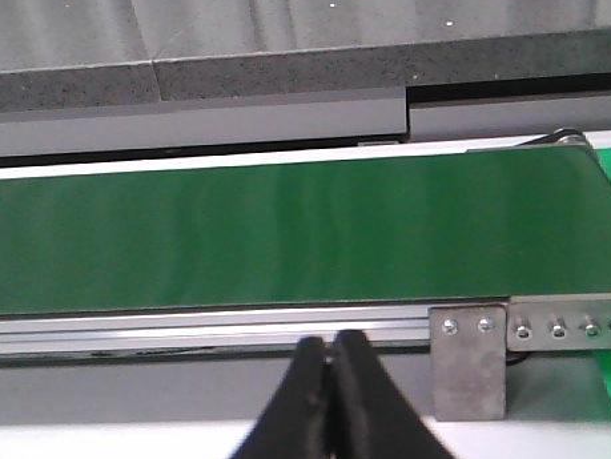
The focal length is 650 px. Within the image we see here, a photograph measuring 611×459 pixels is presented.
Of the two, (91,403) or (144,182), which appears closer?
(91,403)

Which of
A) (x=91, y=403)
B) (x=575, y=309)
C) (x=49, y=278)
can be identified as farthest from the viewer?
(x=91, y=403)

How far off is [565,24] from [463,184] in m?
0.25

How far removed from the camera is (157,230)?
14.92 inches

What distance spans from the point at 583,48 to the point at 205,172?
0.33 m

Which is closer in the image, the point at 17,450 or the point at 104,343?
the point at 104,343

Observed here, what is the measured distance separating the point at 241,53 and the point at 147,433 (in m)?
0.34

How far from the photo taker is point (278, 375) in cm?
37.6

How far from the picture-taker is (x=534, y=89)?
0.57 m

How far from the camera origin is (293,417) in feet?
0.28

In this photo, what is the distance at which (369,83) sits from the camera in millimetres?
566

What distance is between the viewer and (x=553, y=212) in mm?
343

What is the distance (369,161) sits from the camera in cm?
41.8

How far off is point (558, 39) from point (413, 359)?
0.32 m

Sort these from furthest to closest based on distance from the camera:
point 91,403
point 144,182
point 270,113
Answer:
1. point 270,113
2. point 144,182
3. point 91,403

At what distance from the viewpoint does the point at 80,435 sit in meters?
0.36

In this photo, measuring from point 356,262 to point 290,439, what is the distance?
24.8 centimetres

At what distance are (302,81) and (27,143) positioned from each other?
27.7 centimetres

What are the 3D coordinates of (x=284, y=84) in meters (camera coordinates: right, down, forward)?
(-0.019, -0.128, 0.573)

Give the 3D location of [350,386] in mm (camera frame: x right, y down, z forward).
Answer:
(6, 22, 93)

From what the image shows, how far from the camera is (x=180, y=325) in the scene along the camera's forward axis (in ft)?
1.04

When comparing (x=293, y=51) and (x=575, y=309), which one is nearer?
(x=575, y=309)

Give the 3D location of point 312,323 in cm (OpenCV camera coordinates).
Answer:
(0.3, 4.4, 30.8)
